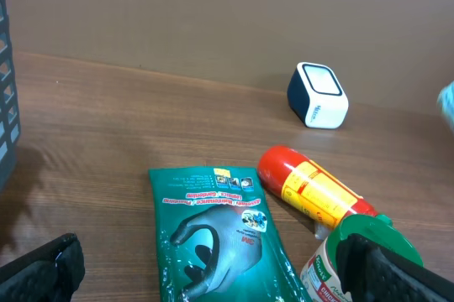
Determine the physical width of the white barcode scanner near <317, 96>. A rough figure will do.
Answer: 12 cm or so.
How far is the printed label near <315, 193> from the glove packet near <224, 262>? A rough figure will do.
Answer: It's about 13 cm.
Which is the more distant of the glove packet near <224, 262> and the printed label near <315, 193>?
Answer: It would be the printed label.
